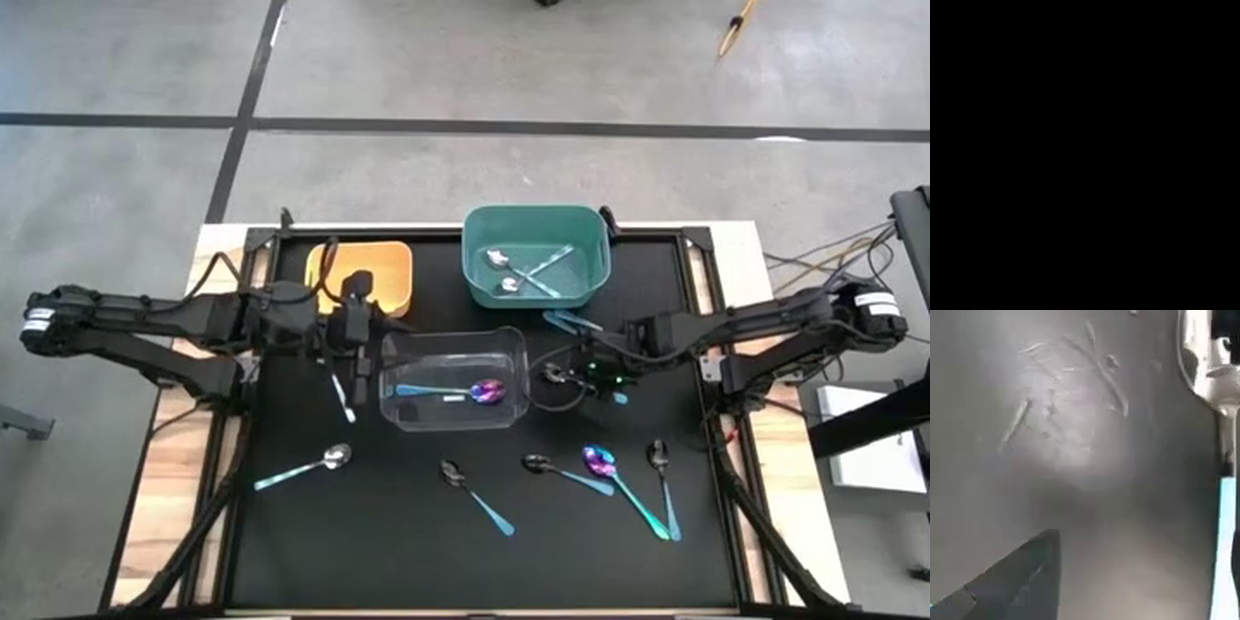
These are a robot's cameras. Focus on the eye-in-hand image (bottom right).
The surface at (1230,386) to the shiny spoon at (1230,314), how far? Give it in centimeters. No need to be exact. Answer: 2 cm
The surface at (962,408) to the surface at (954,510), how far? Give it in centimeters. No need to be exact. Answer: 4 cm
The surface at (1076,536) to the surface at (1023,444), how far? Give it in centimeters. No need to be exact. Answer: 4 cm
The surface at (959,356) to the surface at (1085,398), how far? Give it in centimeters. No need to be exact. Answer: 5 cm
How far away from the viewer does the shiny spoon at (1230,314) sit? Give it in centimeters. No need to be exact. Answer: 15 cm
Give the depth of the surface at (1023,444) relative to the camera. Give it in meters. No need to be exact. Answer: 0.17 m
